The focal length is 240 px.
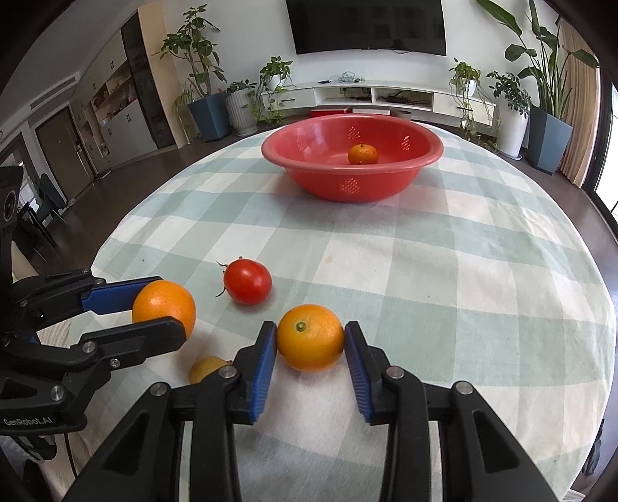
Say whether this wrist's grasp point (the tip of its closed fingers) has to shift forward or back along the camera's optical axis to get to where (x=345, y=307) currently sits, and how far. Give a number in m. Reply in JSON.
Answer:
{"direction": "forward", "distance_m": 0.023}

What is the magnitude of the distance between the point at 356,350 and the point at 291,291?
0.082m

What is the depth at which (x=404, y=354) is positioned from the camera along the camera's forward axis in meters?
0.125

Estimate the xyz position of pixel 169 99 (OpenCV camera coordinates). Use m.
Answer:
(-1.736, -2.084, 1.982)

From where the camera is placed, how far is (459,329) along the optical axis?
12.7cm

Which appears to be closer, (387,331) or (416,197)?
(387,331)

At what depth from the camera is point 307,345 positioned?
104 mm

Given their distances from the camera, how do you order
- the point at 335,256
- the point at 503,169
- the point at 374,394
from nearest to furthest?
the point at 374,394, the point at 335,256, the point at 503,169

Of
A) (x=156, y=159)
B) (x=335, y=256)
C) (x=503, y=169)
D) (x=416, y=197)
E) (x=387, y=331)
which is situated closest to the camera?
(x=387, y=331)

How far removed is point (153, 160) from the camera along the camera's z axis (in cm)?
243.7

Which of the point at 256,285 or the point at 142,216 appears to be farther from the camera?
the point at 142,216

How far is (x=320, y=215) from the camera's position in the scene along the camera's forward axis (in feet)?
0.718

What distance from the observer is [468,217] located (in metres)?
0.192

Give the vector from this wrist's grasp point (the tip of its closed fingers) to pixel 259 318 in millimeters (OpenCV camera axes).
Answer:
(-35, -2, 27)

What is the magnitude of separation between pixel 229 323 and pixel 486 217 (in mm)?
256

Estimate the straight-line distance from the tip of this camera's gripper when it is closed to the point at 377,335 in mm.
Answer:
41

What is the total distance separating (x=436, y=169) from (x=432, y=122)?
207.2 cm

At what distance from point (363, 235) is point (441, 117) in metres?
2.226

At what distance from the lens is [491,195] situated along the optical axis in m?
0.214

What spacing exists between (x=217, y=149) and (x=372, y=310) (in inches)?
94.39

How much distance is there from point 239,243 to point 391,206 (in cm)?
14.9

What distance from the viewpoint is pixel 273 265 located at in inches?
7.38

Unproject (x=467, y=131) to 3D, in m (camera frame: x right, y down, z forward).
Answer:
(1.220, -1.059, 1.307)

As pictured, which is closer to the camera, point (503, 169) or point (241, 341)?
point (241, 341)

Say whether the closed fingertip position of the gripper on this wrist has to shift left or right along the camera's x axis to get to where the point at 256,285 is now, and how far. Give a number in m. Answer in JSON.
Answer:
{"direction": "left", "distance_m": 0.035}

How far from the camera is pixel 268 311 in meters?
0.159

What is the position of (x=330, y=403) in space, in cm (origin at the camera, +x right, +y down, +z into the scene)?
(1.1, 7.3, 11.3)
